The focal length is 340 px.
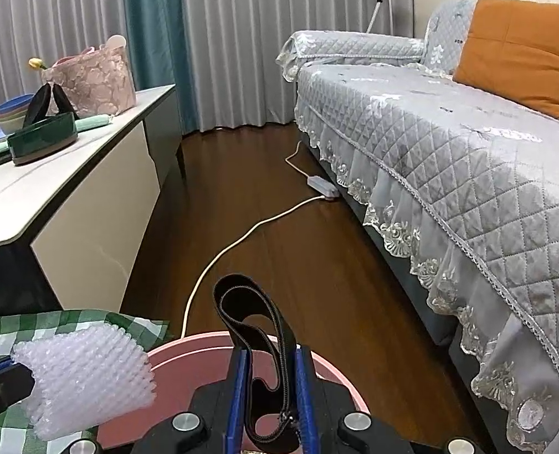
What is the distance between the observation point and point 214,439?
0.067m

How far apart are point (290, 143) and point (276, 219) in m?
0.815

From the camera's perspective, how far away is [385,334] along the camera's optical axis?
646mm

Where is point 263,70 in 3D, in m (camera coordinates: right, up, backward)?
(-0.091, 0.971, -1.937)

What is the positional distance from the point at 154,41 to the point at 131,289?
5.105 ft

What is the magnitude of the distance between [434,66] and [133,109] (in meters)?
1.339

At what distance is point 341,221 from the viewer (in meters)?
1.042

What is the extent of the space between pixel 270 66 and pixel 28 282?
1964 millimetres

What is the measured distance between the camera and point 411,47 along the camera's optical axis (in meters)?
1.460

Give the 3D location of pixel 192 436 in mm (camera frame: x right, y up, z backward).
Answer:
(-20, -47, -65)

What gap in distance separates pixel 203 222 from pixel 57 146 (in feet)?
1.992

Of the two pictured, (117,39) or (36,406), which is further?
(117,39)

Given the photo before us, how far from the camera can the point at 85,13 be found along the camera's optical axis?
1.520 m

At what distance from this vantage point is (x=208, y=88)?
196.1 cm

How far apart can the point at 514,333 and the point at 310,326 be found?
432 mm

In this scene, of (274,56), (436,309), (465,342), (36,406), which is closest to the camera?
(36,406)

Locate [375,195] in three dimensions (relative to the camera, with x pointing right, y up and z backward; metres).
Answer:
(0.203, 0.070, -0.705)

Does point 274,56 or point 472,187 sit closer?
point 472,187

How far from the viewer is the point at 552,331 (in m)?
0.257

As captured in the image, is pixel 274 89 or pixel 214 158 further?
pixel 274 89

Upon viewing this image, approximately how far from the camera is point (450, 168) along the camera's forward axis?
17.70 inches

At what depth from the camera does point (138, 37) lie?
165.4cm

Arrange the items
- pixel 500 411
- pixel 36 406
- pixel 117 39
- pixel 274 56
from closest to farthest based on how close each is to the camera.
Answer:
pixel 36 406 < pixel 500 411 < pixel 117 39 < pixel 274 56
